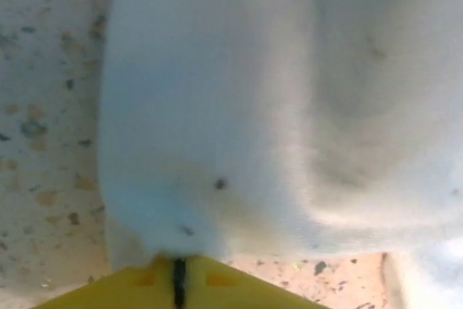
(1) Is the thin white cloth @ (x=322, y=70) located at the right of the gripper, in this picture? Return a boolean.
Solution: True
(2) Forward gap along the tool axis between gripper tips and the thin white cloth @ (x=322, y=70)? Roughly is fine.
Solution: 1 centimeter.
